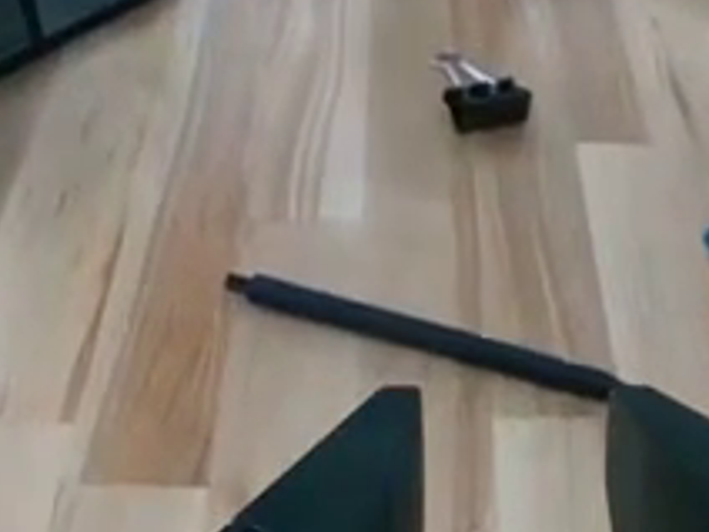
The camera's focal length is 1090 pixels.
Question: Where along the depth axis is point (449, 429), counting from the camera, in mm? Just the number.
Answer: 348

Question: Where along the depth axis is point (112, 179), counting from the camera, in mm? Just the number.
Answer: 424

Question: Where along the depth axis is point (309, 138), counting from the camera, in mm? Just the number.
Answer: 447

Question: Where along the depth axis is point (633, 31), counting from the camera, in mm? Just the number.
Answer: 509

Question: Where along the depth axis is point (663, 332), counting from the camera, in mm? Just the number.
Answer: 379

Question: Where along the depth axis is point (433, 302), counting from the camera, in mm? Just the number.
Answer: 386

